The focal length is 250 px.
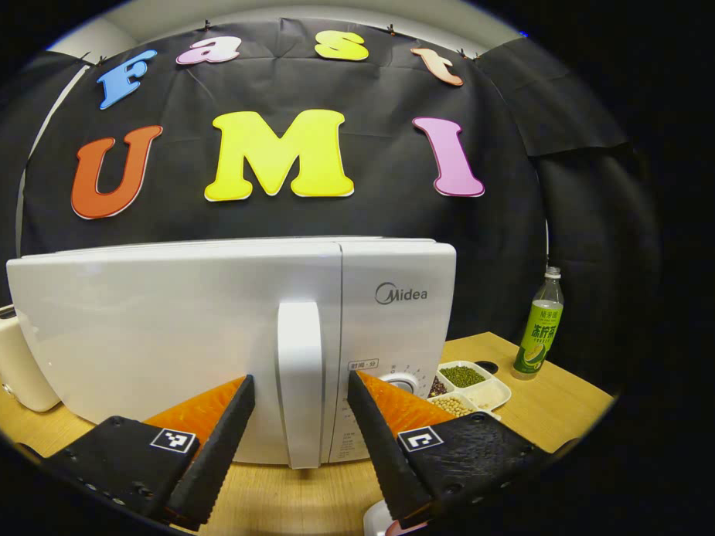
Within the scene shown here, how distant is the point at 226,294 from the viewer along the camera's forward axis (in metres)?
0.105

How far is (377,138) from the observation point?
0.535 meters

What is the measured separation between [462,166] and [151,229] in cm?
79.8

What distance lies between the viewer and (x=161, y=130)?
37.9 centimetres

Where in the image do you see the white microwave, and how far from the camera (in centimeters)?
(158,328), 9.6 centimeters

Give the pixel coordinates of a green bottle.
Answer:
[537,328]

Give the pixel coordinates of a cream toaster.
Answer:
(8,358)

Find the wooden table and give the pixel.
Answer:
(552, 405)

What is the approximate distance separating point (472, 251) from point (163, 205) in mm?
757

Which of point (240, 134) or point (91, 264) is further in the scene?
point (240, 134)

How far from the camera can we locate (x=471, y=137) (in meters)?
0.596

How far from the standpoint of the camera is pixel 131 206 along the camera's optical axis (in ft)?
1.226

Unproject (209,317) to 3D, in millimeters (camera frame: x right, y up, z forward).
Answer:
(-72, -29, 104)

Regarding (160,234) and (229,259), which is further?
(160,234)

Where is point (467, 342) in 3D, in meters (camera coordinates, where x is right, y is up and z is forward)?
(0.250, -0.180, 0.487)

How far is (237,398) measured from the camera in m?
0.091

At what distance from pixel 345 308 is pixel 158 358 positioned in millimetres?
113

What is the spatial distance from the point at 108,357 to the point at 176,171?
0.521 m

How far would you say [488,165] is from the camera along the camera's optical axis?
0.609m

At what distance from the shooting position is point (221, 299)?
0.342ft

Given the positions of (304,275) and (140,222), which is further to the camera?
(140,222)
